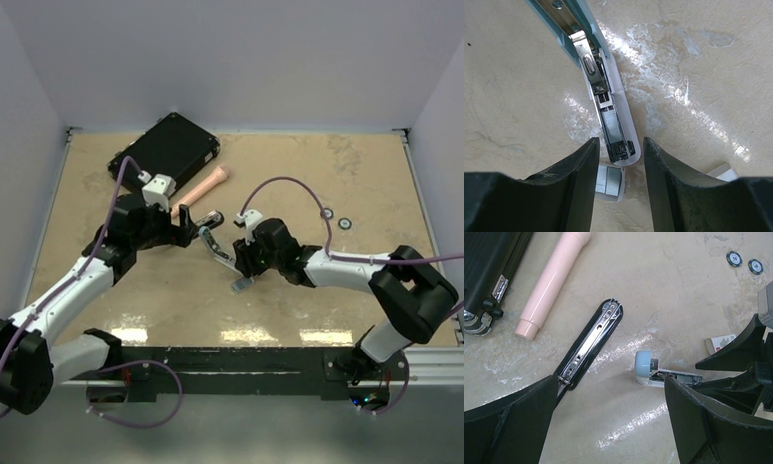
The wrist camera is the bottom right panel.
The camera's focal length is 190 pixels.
Where is the black stapler seen at (x=590, y=343) left-right relative to the gripper fingers, and how far? No need to be exact.
Left by 3 centimeters

How far across, left or right, is the pink cylinder seen at (x=553, y=285) from the jaws? No need to be exact.
Left by 9 centimeters

Is the black stapler seen at (x=590, y=343) beyond where the jaws end up after a 20 centimeters advance along their pointing direction?
No

